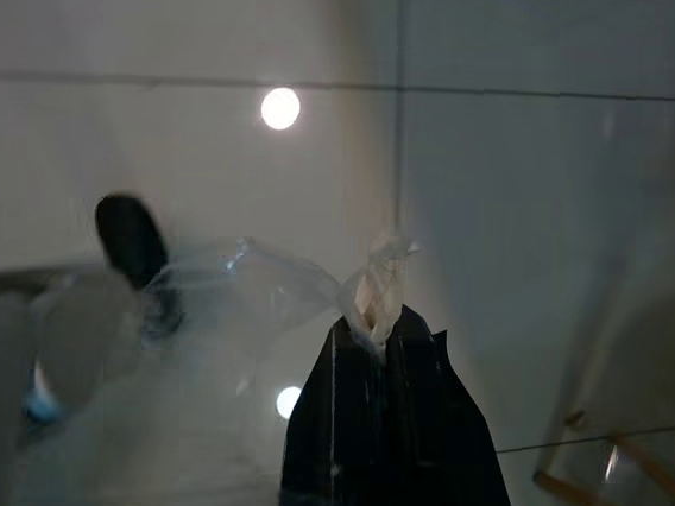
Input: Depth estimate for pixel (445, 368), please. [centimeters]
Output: 8.0 cm.
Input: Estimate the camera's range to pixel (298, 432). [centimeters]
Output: About 7.3 cm.
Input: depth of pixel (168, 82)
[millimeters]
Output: Depth: 596 mm.
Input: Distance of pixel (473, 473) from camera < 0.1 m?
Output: Yes
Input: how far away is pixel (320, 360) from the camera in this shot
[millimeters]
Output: It's roughly 87 mm from the lens.
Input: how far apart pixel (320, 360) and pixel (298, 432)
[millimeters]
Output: The distance is about 16 mm.
